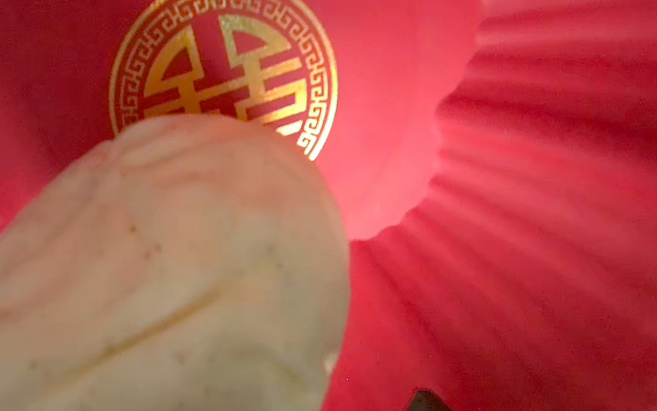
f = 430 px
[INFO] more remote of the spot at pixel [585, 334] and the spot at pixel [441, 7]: spot at pixel [585, 334]
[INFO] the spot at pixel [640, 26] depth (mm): 115
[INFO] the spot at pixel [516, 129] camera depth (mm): 131
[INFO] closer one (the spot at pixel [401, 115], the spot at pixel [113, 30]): spot at pixel [113, 30]
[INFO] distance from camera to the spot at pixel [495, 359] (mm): 146
